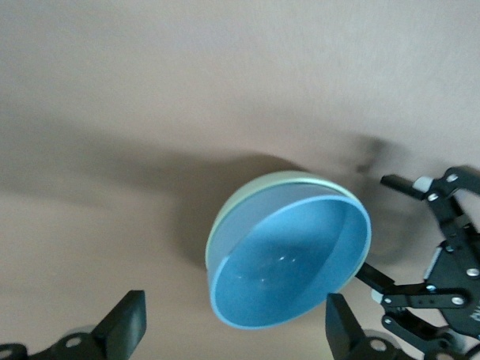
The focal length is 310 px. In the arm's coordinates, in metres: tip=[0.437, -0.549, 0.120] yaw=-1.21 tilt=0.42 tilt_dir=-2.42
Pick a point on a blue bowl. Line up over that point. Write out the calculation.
Blue bowl: pixel (289, 241)
Spot straight below the gripper: (221, 200)
Gap right in the picture ≈ 0.056 m
Gap up in the picture ≈ -0.033 m
Picture right, in the arm's axes = (cos(yaw), sin(yaw)) = (cos(-1.21), sin(-1.21)) = (0.353, -0.936)
Picture up, in the arm's axes = (-sin(yaw), cos(yaw)) = (0.936, 0.353)
Move = gap right × picture right + gap up × picture up = 0.056 × (0.353, -0.936) + (-0.033) × (0.936, 0.353) = (-0.011, -0.064) m
Goal = tip + move = (0.437, -0.549) + (-0.011, -0.064) = (0.426, -0.613) m
Distance to move = √((-0.011)² + (-0.064)²) = 0.065 m
Lined up before moving (within 0.02 m)? 0.065 ≥ 0.02, so no
